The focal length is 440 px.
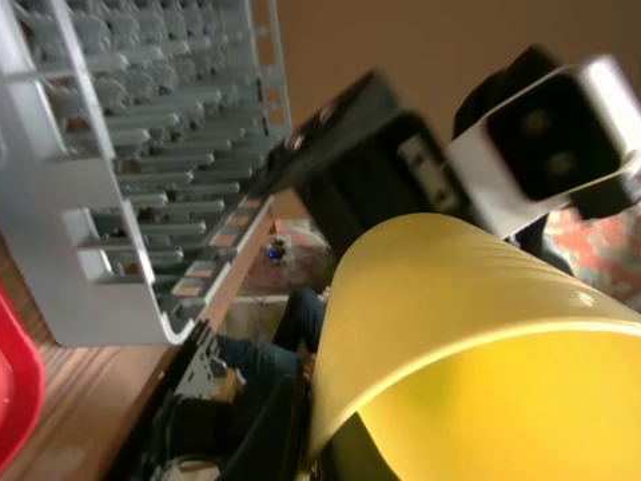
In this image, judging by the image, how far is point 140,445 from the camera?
16.71 inches

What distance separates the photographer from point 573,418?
0.335 feet

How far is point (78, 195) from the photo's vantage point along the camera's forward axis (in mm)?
285

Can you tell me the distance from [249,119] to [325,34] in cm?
26.3

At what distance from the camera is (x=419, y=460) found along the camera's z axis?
0.11 meters

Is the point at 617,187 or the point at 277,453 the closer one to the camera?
the point at 277,453

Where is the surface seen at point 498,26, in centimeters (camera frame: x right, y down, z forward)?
(29.6, -35.6, 72.1)

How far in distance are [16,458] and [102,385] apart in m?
0.10

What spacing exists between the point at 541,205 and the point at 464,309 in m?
0.13

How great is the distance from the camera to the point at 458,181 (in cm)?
19.3

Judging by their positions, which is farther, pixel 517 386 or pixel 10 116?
pixel 10 116

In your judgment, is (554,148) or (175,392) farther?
(175,392)

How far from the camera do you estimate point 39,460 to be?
1.081ft

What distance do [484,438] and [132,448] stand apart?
1.374 ft

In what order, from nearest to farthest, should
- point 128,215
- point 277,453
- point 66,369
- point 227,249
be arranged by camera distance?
point 277,453 < point 128,215 < point 66,369 < point 227,249

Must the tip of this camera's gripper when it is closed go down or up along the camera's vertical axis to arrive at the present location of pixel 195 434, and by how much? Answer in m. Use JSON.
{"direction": "down", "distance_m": 0.167}

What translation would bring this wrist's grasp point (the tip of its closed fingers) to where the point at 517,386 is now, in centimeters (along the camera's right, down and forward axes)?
(5.4, 0.4, 1.8)

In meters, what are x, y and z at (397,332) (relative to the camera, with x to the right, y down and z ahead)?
(0.011, 0.014, 0.065)

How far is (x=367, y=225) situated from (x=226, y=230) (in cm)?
34.1

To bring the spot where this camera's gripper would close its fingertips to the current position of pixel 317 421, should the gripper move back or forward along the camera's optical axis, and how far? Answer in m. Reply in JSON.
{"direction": "back", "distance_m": 0.023}

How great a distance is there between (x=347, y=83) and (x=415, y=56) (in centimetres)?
12.5

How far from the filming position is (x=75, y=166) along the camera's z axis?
273mm

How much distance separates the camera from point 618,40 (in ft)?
2.36

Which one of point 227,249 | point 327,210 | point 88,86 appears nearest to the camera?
point 327,210

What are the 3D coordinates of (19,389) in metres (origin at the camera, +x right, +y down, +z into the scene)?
(-0.220, 0.109, 0.309)

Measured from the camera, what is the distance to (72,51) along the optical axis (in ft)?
0.78

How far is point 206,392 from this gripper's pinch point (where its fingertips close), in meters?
0.50
